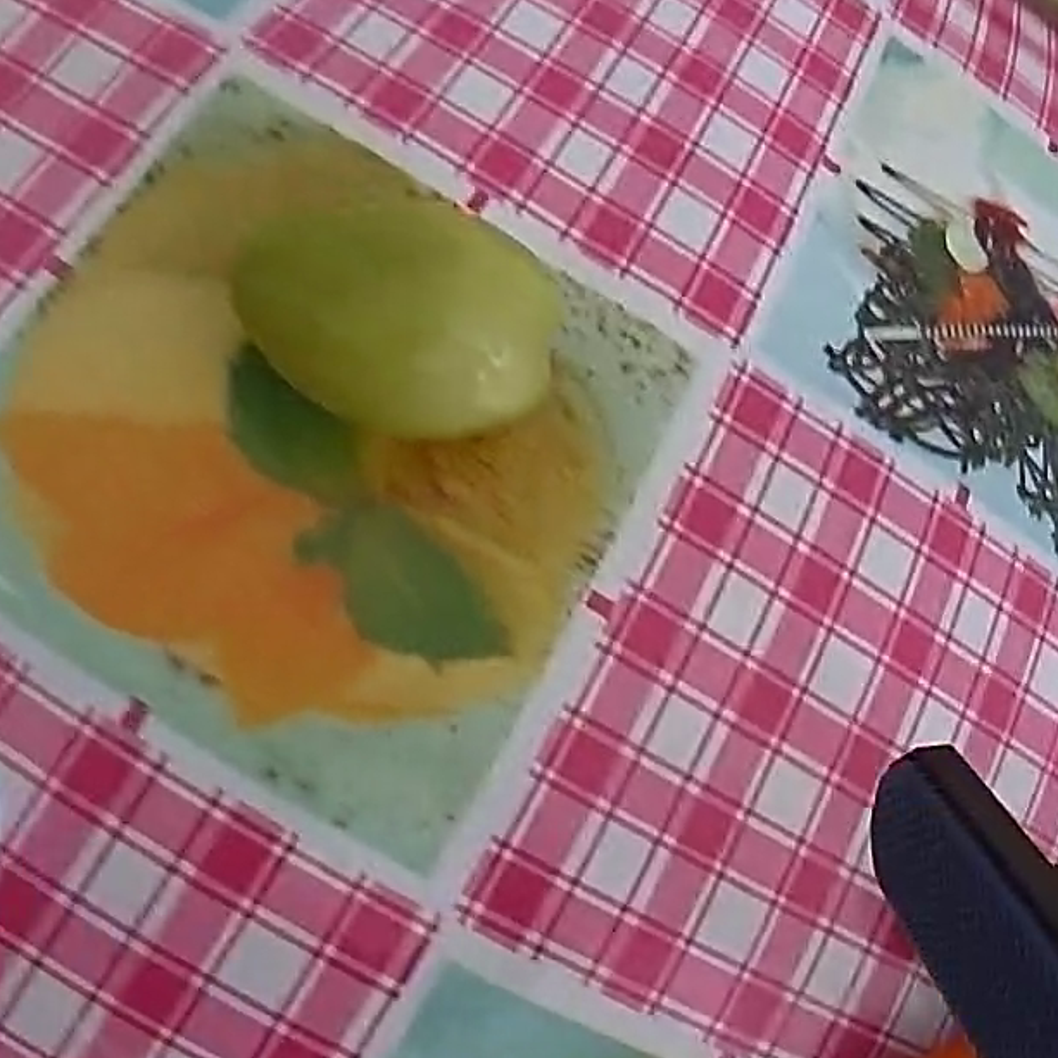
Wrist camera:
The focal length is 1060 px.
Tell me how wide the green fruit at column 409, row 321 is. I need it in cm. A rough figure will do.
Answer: 5 cm.
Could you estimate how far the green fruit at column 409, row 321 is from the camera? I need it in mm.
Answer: 161 mm.
